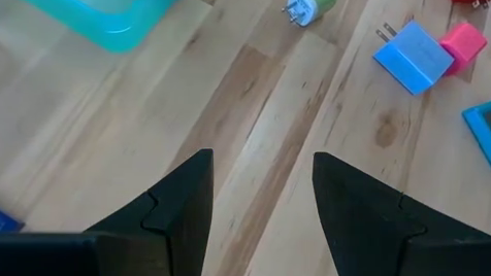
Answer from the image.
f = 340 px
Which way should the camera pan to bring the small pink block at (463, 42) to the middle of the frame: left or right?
Right
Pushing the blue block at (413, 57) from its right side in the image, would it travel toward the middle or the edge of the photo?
The middle
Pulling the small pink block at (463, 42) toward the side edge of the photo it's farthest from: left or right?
Left
